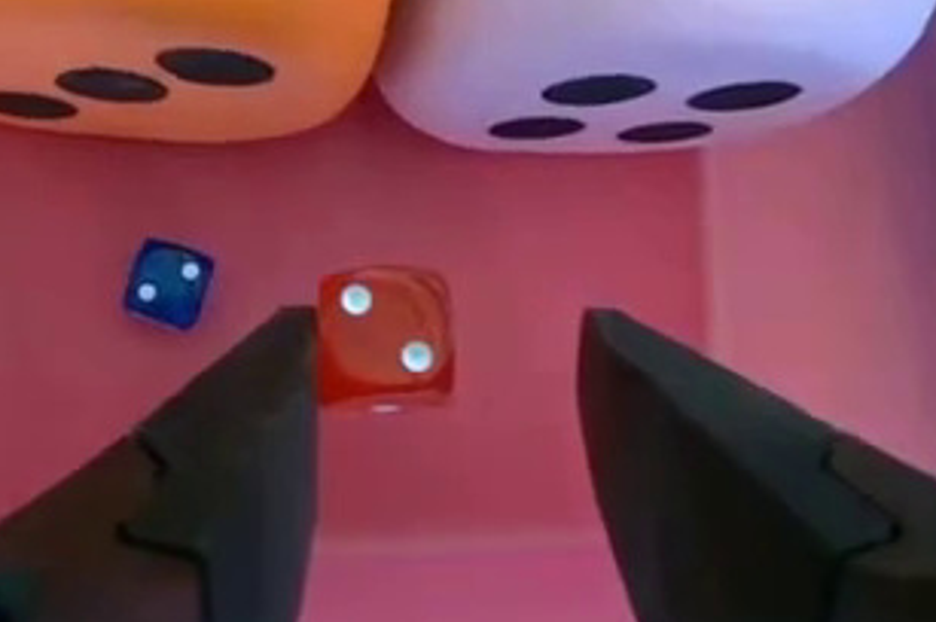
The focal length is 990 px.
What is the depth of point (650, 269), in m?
0.209
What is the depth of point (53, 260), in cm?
18.5
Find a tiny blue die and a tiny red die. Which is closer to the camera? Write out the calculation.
Tiny blue die: pixel (169, 278), depth ~ 17.9 cm
Tiny red die: pixel (385, 339), depth ~ 10.3 cm
Comparison: 10.3 < 17.9
Closer to the camera: tiny red die
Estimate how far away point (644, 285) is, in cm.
20.8
